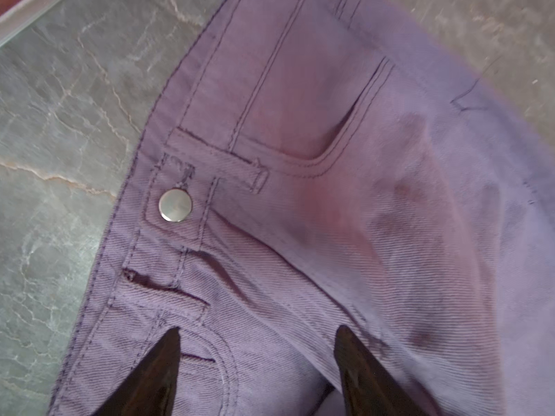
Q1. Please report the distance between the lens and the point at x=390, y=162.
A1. I'd say 15.8 cm.

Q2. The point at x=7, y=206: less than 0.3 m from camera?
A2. yep

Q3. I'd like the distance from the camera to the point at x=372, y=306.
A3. It's about 13.9 cm away.

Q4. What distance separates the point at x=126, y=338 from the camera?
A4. It's roughly 13.8 cm from the lens.

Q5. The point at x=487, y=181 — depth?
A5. Its depth is about 18.7 cm.

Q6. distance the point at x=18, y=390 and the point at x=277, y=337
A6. Just about 15.7 cm.

